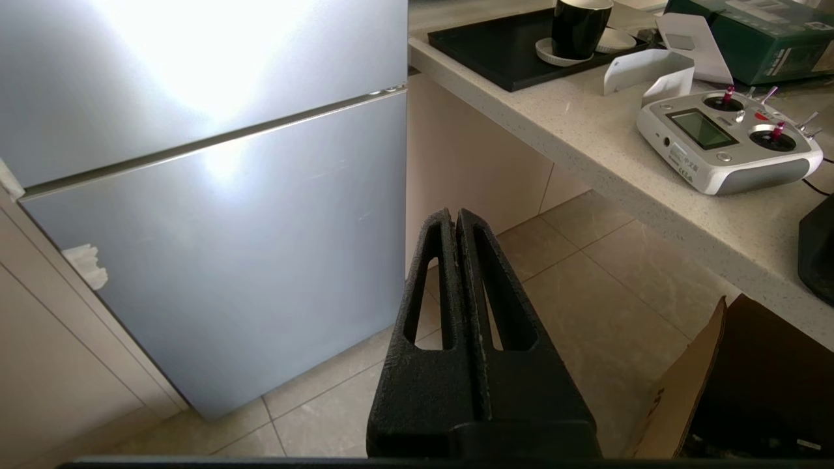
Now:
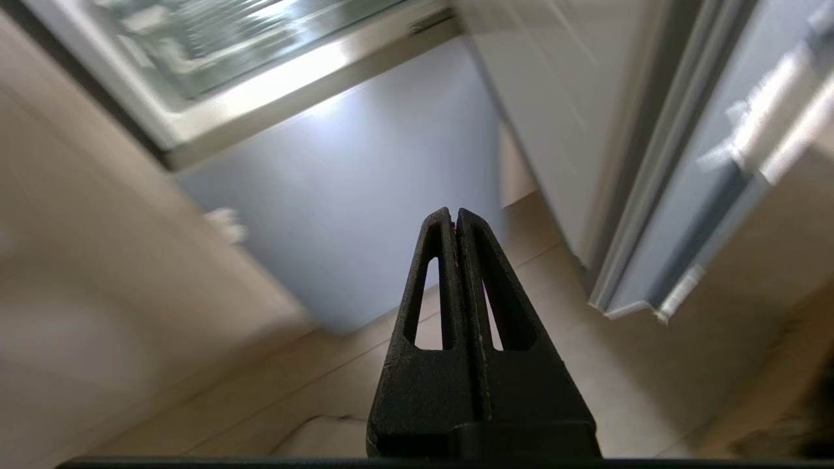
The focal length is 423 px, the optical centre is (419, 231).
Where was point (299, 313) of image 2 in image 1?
[160, 391]
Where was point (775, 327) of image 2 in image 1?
[647, 398]
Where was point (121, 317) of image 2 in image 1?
out of view
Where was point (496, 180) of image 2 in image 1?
[398, 248]
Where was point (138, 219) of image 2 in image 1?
out of view
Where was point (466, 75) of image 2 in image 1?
[374, 139]
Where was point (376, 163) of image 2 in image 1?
[276, 215]
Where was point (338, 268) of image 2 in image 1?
[220, 331]
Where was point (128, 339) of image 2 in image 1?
out of view
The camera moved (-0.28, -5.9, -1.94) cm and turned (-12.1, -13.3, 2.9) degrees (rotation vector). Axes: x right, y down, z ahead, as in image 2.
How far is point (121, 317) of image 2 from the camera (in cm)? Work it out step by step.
Match in image 1: out of view, so can't triangulate
Depth ~ 93.7 cm
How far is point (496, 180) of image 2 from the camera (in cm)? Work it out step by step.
Match in image 1: (398, 248)
Lens distortion: small
Corrected for the turn = (398, 248) rotated by (12.1, 13.3, -2.9) degrees = (496, 156)
Shift in y = 156 - 180 = -24 px
Pixels from centre = 156 - 231 = -75 px
Depth = (focal length * move down - pixels from centre * move ahead) / shift = (423 * (-5.9) - (-75) * (-1.94)) / (-24) = (-2495.7 - 145.5) / (-24) = -2641.2 / (-24) = 110.0 cm
